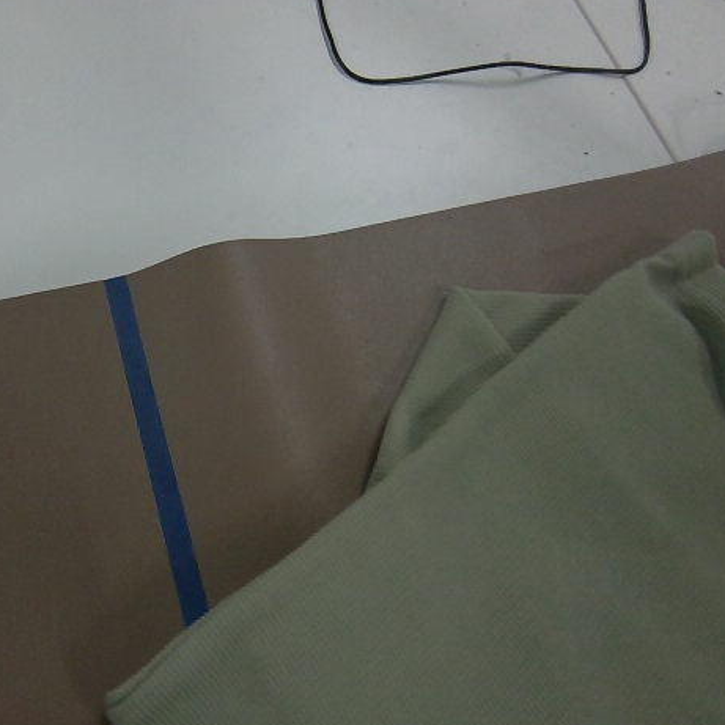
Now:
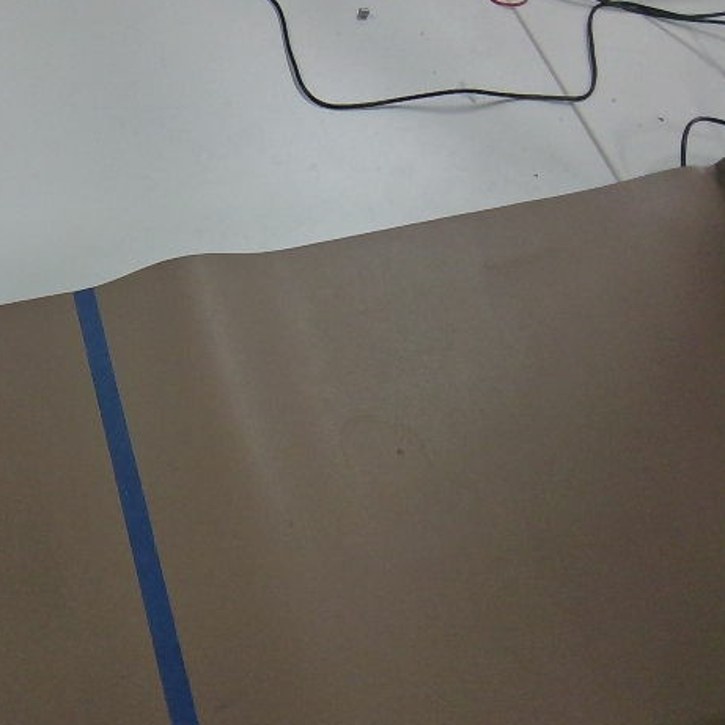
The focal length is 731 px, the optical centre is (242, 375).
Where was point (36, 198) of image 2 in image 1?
[62, 181]
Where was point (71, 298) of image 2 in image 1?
[103, 286]
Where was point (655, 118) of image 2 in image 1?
[712, 92]
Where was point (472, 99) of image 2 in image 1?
[518, 73]
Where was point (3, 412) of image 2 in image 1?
[32, 408]
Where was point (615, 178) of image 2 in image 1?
[670, 156]
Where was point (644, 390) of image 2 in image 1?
[715, 385]
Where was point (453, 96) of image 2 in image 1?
[498, 70]
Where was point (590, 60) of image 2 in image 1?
[643, 30]
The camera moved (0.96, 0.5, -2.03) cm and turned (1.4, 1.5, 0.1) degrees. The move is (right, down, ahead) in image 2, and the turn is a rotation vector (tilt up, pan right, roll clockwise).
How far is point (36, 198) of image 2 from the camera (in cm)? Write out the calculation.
Same point in image 1: (62, 181)
Lens distortion: small
With the camera's turn undone = (62, 181) rotated by (-1.4, -1.5, -0.1) degrees = (42, 199)
Shift in x = 42 - 36 = 6 px, too small to triangulate
Depth by eye ≈ 50.6 cm
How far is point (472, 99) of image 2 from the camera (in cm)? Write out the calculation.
Same point in image 1: (518, 73)
Lens distortion: small
With the camera's turn undone = (518, 73) rotated by (-1.4, -1.5, -0.1) degrees = (493, 96)
Shift in x = 493 - 472 = 21 px
Pixels from centre = 493 - 242 = 251 px
Depth = (focal length · move right - pixels from centre · move ahead) / shift = (731 · 0.96 - 251 · (-2.03)) / 21 = (701.76 - (-509.53)) / 21 = 1211.29 / 21 = 57.7 cm
